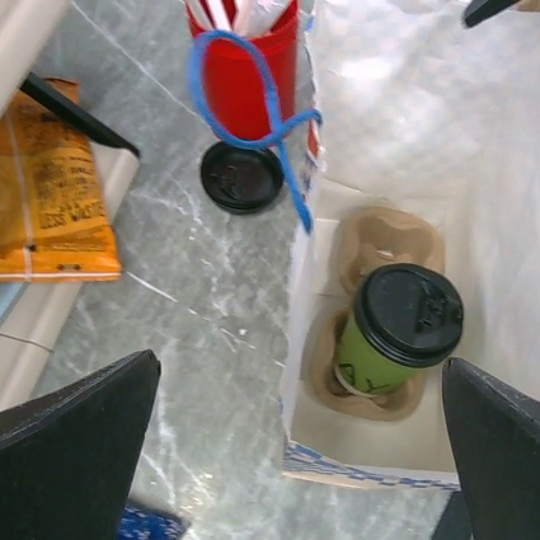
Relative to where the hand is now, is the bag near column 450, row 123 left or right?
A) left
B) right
B
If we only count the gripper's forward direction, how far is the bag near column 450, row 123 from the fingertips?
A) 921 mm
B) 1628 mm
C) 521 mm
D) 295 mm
D
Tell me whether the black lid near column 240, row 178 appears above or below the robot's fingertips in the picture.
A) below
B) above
B
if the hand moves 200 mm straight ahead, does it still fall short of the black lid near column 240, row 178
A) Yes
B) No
A
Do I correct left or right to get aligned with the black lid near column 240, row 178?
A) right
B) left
B
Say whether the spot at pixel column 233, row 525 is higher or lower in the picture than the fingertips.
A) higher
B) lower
B
